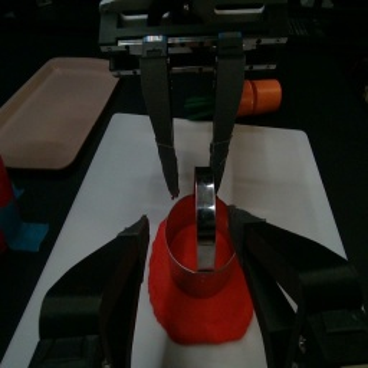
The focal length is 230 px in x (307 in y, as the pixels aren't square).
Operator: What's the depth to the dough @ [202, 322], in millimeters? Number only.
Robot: 182
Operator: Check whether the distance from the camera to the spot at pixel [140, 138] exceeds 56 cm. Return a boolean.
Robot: false
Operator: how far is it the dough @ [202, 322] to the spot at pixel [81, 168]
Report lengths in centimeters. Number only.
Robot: 20.8
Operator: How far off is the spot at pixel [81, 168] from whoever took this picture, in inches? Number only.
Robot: 11.4
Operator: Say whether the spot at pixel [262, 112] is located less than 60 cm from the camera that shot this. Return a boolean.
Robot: true
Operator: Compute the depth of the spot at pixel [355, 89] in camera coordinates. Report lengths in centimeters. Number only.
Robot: 38.9
